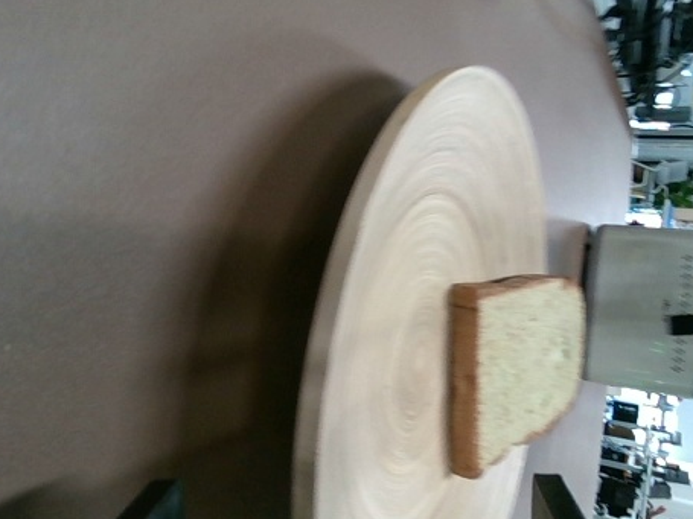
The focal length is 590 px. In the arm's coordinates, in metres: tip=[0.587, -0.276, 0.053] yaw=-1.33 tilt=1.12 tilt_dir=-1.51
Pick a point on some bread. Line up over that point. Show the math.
Bread: at (517, 326)
Spot straight below the gripper: (323, 477)
Gap right in the image: about 0.217 m
Gap up in the image: about -0.029 m (measured parallel to the ground, though from here the point appears above the landing spot)
Image right, in the arm's axes = (cos(yaw), sin(yaw)) = (cos(-1.33), sin(-1.33)) = (0.238, -0.971)
Image up, in the arm's axes = (-sin(yaw), cos(yaw)) = (0.971, 0.238)
Move = gap right * image right + gap up * image up = 0.217 * (0.238, -0.971) + (-0.029) * (0.971, 0.238) = (0.023, -0.218) m
New position = tip + move = (0.587, -0.276) + (0.023, -0.218) = (0.610, -0.494) m
Length of the move = sqrt(0.023^2 + (-0.218)^2) = 0.219 m
Lined up already (within 0.02 m)? 0.219 >= 0.02, so no
